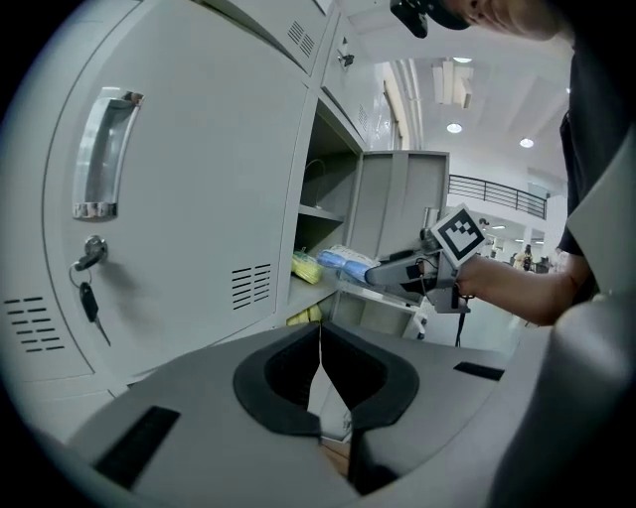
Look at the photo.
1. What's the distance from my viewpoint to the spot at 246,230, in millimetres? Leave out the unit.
183
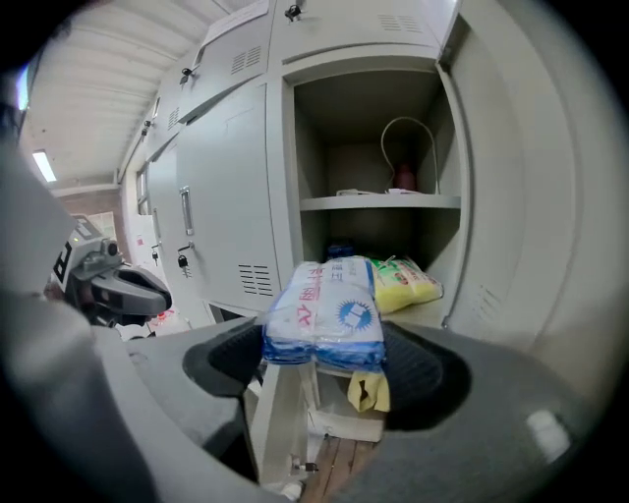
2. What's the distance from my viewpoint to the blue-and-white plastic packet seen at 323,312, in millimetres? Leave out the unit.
90
